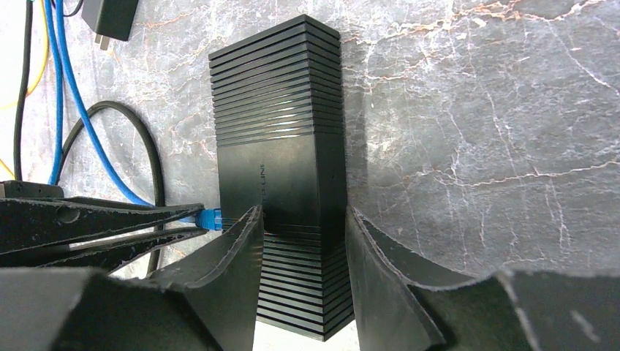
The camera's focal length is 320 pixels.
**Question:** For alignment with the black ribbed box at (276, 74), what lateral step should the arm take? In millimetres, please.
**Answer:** left 13 millimeters

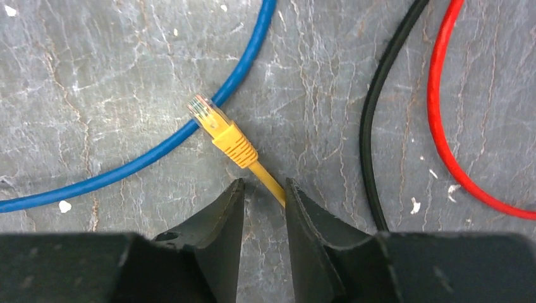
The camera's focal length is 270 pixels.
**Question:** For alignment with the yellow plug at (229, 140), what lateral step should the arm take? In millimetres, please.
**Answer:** left 16 millimeters

